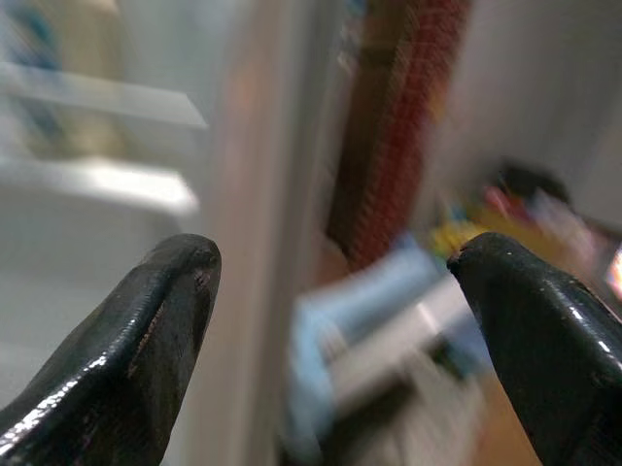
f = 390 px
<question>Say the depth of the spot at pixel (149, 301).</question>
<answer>2.6 in</answer>
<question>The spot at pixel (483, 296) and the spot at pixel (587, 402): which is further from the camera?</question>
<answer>the spot at pixel (483, 296)</answer>
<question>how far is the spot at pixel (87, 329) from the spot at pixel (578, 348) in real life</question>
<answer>3.1 in</answer>
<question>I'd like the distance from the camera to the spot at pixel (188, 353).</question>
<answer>3.2 in</answer>
